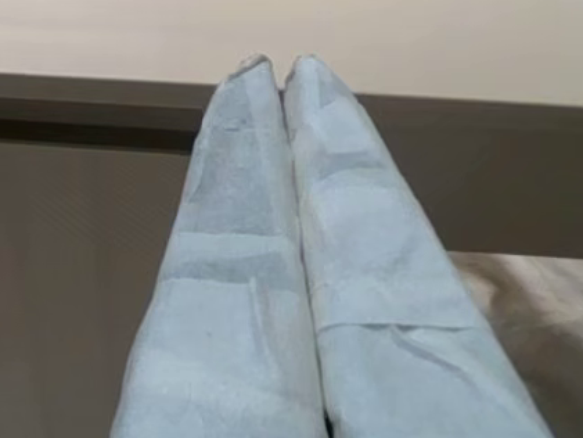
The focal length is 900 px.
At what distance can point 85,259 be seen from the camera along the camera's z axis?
449mm

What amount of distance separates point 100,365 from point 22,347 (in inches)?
1.79

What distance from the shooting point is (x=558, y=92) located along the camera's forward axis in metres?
0.386

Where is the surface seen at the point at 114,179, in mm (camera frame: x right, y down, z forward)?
(-82, -18, 407)

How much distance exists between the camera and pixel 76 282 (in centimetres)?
46.2

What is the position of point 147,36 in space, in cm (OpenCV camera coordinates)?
(-6.5, -8.2, 39.5)

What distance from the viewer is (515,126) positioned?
0.389m

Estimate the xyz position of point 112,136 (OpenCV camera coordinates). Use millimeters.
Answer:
(-81, -37, 395)

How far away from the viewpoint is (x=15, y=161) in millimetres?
399

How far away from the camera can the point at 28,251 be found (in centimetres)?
44.6

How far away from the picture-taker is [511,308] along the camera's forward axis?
0.714 m

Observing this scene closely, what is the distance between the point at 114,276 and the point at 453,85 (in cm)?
19.5

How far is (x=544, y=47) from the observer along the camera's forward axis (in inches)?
16.06

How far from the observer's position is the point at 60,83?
37.2 centimetres
